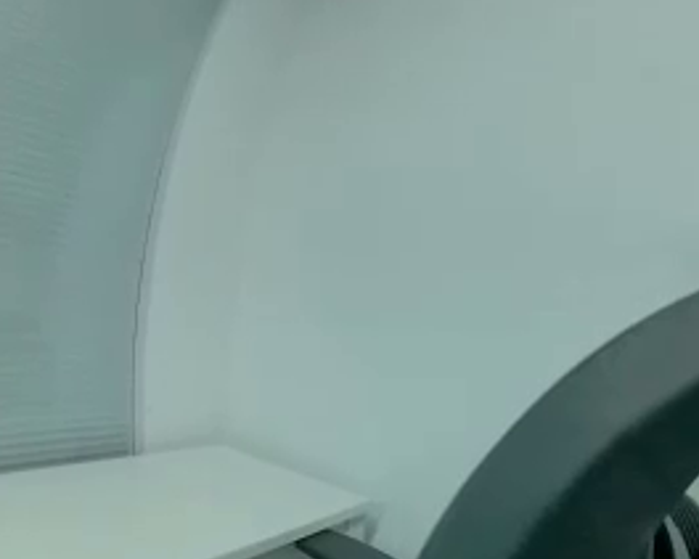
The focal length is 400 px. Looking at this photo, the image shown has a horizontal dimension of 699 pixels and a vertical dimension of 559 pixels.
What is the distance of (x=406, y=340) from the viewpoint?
0.83 m

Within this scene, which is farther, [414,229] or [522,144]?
[414,229]

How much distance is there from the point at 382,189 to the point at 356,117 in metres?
0.26

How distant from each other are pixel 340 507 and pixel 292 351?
441 mm

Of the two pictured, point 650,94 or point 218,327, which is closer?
point 650,94

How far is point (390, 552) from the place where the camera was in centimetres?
73.4

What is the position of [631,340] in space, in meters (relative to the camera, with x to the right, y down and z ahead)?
(0.052, 0.009, 0.063)

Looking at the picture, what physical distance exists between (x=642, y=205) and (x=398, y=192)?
1.692ft

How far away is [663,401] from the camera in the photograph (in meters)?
0.05

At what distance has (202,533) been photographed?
553 millimetres

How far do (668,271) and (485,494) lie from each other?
671 millimetres

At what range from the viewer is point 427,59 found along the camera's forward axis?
1.00m

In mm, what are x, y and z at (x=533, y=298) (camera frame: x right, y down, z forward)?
(320, 20, 670)

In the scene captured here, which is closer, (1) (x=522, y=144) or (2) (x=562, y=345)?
(2) (x=562, y=345)

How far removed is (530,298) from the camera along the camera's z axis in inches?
26.53

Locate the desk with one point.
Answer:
(99,541)

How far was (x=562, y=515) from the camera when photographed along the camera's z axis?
5.3 cm

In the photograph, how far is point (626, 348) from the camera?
6.2 centimetres
